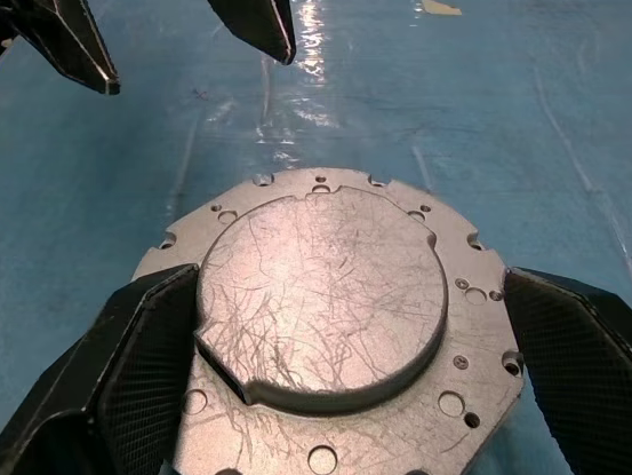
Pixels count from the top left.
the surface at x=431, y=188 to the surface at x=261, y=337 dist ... 0.117 meters
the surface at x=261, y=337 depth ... 0.086 meters
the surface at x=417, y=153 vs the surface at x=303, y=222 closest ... the surface at x=303, y=222
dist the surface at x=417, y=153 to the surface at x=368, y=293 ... 0.117 meters
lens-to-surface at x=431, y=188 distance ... 0.181 meters
